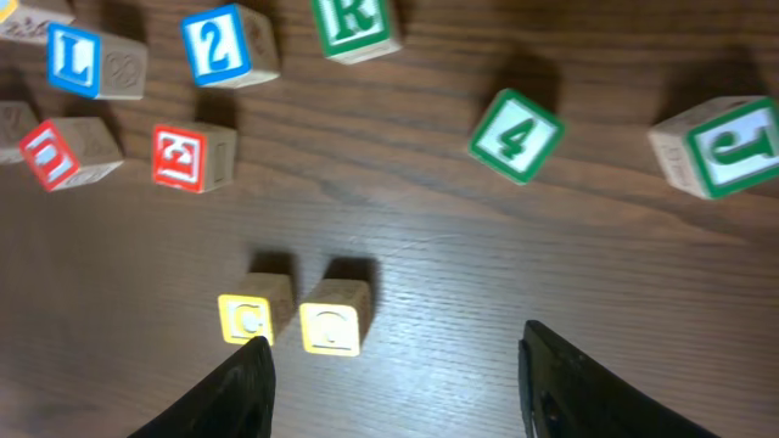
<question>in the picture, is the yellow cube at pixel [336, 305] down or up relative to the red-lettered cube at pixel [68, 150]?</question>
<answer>down</answer>
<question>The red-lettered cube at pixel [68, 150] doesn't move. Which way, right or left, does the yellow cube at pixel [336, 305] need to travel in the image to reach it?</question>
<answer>left</answer>
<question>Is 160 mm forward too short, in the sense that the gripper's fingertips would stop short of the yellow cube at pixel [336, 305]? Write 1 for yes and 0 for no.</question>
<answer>0</answer>
